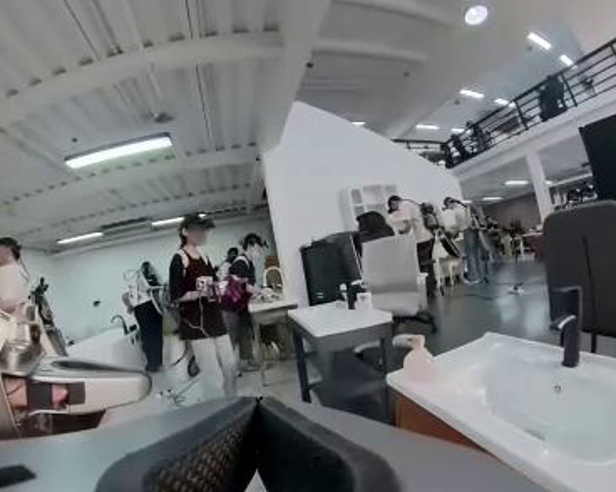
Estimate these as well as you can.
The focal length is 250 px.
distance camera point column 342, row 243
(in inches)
109.5 in.
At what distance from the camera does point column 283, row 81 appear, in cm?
204.9 cm.
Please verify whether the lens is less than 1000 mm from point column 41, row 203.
No.
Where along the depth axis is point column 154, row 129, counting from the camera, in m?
2.461 m.
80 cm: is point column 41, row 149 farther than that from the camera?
Yes.
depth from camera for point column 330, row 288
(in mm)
2806 mm.
